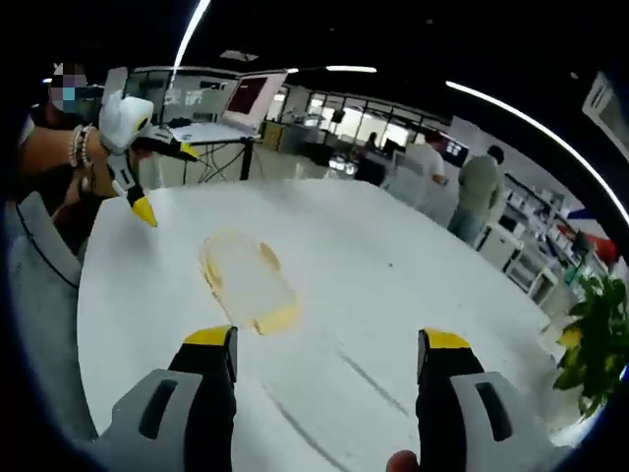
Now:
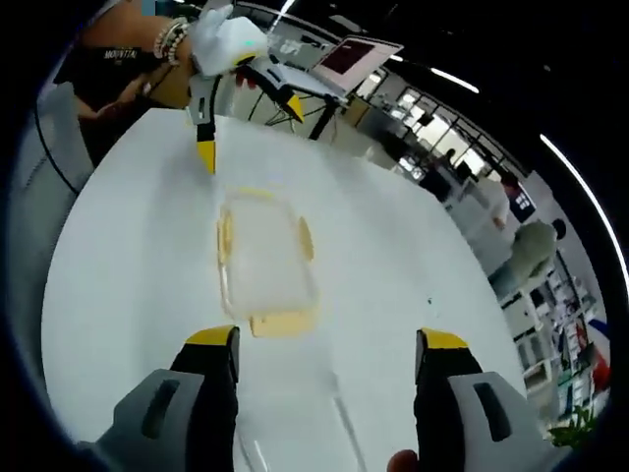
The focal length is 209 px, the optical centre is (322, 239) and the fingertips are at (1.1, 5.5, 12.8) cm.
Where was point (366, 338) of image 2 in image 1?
[351, 314]
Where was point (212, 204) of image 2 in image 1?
[189, 256]
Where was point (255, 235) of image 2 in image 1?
[232, 268]
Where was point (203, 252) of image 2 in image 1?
[198, 292]
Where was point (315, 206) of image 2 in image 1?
[269, 232]
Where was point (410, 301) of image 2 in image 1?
[380, 277]
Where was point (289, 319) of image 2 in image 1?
[282, 315]
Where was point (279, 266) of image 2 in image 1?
[259, 283]
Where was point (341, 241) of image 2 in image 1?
[300, 250]
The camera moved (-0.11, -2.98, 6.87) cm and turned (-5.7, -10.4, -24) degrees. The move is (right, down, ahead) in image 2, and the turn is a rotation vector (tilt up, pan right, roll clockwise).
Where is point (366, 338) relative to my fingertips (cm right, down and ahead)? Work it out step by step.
Same point in image 1: (351, 314)
Lens distortion: too large to triangulate
Depth by eye ≈ 23.5 cm
Right of the camera ≈ 5.4 cm
Down from the camera ≈ 12.4 cm
Offset = (right, down, depth) - fingertips = (5.4, 12.4, 23.5) - (1.1, 5.5, 12.8) = (4.3, 6.9, 10.7) cm
Between the fingers? no
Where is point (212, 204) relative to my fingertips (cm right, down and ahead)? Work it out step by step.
Same point in image 1: (189, 256)
Lens distortion: too large to triangulate
Depth by eye ≈ 24.6 cm
Right of the camera ≈ -14.5 cm
Down from the camera ≈ -4.7 cm
Offset = (right, down, depth) - fingertips = (-14.5, -4.7, 24.6) - (1.1, 5.5, 12.8) = (-15.6, -10.2, 11.8) cm
Between the fingers? no
